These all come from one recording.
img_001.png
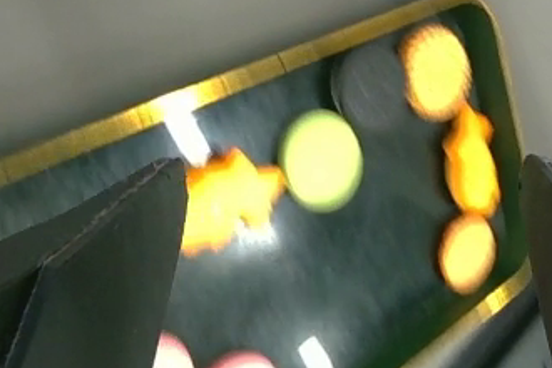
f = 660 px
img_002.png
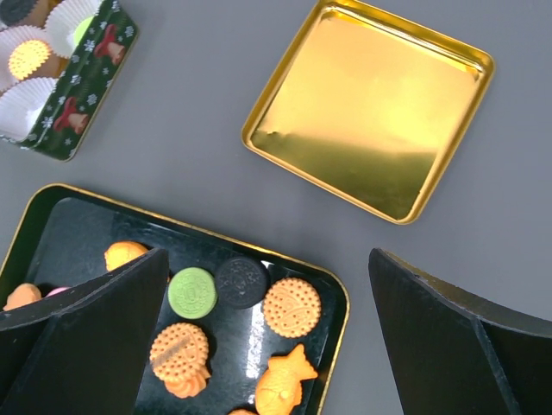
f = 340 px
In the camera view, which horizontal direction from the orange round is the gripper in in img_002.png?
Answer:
right
